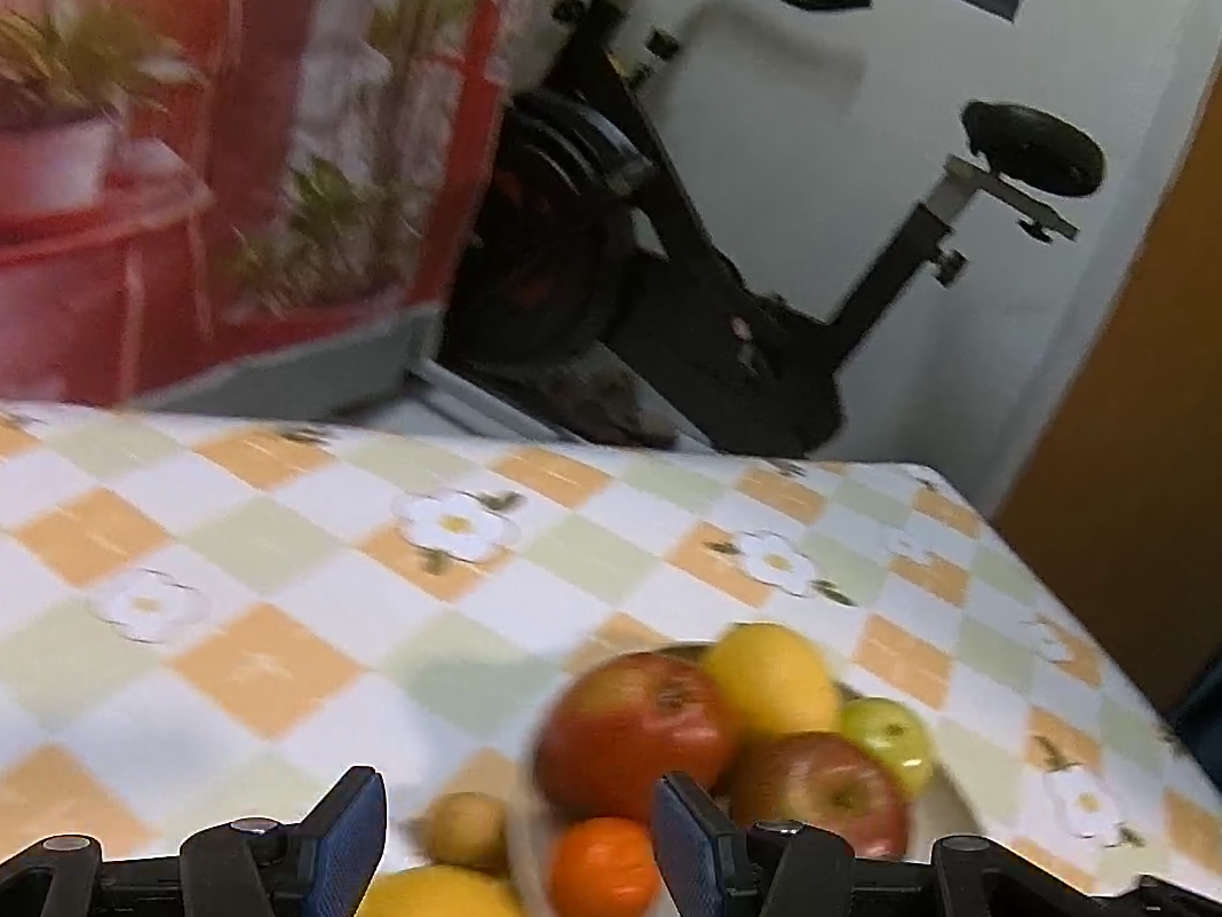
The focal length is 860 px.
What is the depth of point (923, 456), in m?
1.37
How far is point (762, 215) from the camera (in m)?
1.33
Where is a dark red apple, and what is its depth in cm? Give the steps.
Location: (637, 719)
Endpoints: (540, 790), (717, 691)
Apparent span = sqrt((717 - 540)**2 + (790 - 691)**2) = 203 px
Real span ~ 6.6 cm
Distance = focal length * real span / apparent span = 860 * 6.6 / 203 = 28.0 cm
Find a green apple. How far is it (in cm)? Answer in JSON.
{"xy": [879, 724], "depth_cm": 30.6}
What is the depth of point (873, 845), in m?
0.24
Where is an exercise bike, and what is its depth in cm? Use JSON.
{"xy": [555, 290], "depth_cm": 131.4}
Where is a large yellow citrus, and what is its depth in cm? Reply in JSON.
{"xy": [771, 678], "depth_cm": 29.9}
